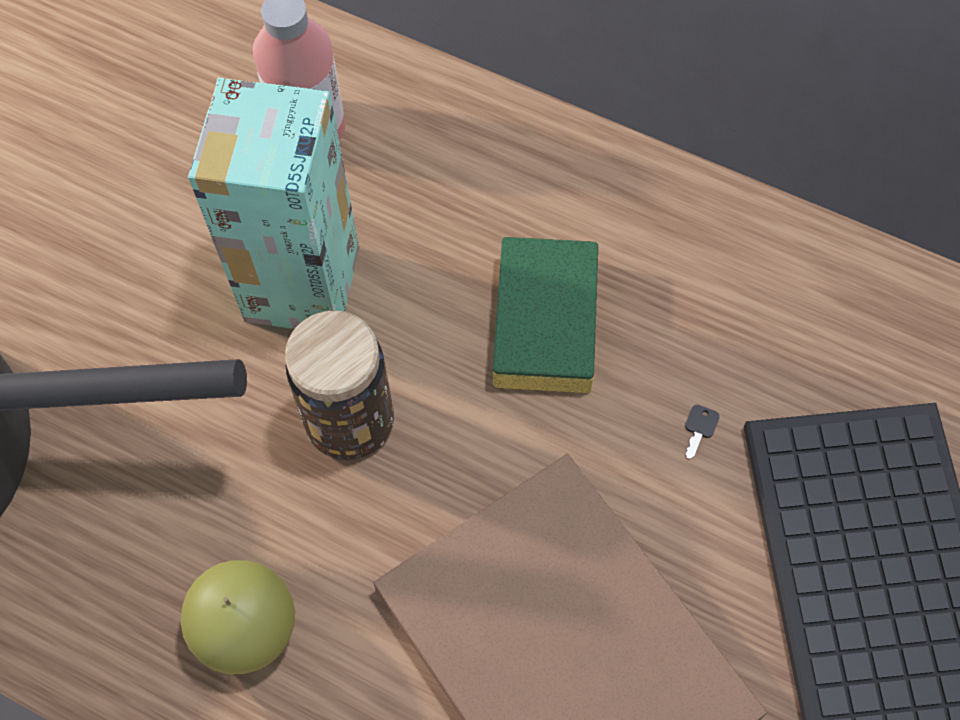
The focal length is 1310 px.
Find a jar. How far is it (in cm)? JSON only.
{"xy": [340, 384], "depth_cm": 78.4}
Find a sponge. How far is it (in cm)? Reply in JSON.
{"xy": [546, 315], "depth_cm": 89.4}
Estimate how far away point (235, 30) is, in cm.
103.8
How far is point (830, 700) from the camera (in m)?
0.796
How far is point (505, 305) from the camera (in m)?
0.898
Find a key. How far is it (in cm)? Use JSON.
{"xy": [700, 426], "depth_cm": 88.7}
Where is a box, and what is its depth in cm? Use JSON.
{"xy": [558, 616], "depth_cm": 81.4}
